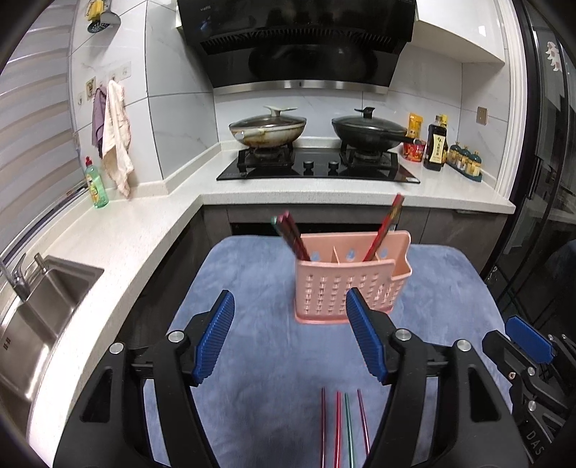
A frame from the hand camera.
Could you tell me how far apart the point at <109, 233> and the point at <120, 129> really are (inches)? About 14.1 inches apart.
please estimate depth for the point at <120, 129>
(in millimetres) I'd say 534 millimetres.
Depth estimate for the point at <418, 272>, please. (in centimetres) Around 44.3 centimetres.
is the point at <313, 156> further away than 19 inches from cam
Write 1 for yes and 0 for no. 1
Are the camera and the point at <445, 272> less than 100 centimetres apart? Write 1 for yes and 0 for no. 1
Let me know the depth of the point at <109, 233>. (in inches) About 20.1 inches from the camera.
